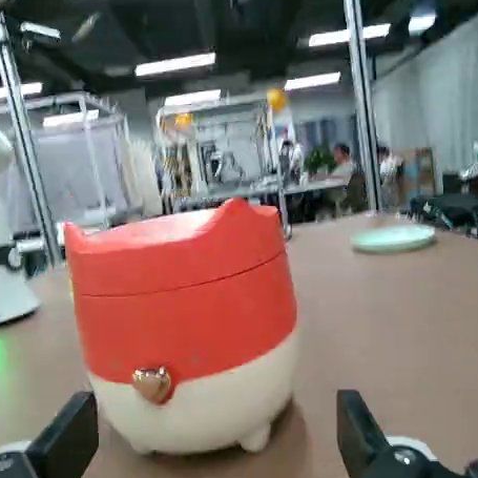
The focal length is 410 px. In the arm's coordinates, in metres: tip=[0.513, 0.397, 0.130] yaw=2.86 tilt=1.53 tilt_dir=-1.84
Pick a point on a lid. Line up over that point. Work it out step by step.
Lid: at (193, 248)
Going straight down, the gripper lands: below the picture
Error right in the picture ≈ -0.017 m
Error up in the picture ≈ 0.101 m
Picture right, in the arm's axes = (cos(yaw), sin(yaw)) = (cos(2.86), sin(2.86)) = (-0.961, 0.278)
Picture up, in the arm's axes = (-sin(yaw), cos(yaw)) = (-0.278, -0.961)
Move = error right · picture right + error up · picture up = -0.017 · (-0.961, 0.278) + 0.101 · (-0.278, -0.961) = (-0.012, -0.102) m
Goal = tip + move = (0.513, 0.397) + (-0.012, -0.102) = (0.501, 0.295) m
Distance to move = √((-0.012)² + (-0.102)²) = 0.103 m
Lined up before moving (within 0.02 m)? 0.103 ≥ 0.02, so no
